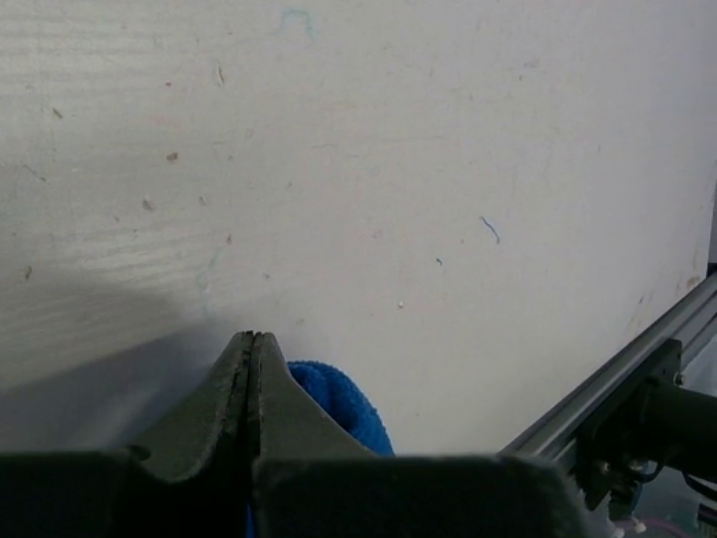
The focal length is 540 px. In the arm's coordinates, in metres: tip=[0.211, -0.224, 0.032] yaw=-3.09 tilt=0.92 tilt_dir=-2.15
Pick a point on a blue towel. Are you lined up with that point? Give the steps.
Blue towel: at (341, 405)
Going straight down, the gripper lands at: (208, 321)
Gap right in the picture ~ 0.020 m
Gap up in the picture ~ -0.020 m
Picture right, in the arm's axes = (cos(yaw), sin(yaw)) = (cos(-3.09), sin(-3.09)) = (-0.999, -0.052)
Picture up, in the arm's axes = (-sin(yaw), cos(yaw)) = (0.052, -0.999)
Move = gap right * picture right + gap up * picture up = 0.020 * (-0.999, -0.052) + (-0.020) * (0.052, -0.999) = (-0.021, 0.019) m
New position = tip + move = (0.211, -0.224) + (-0.021, 0.019) = (0.190, -0.205) m
Length of the move = sqrt((-0.021)**2 + 0.019**2) = 0.028 m
Lined up (within 0.02 m)? 0.028 >= 0.02, so no
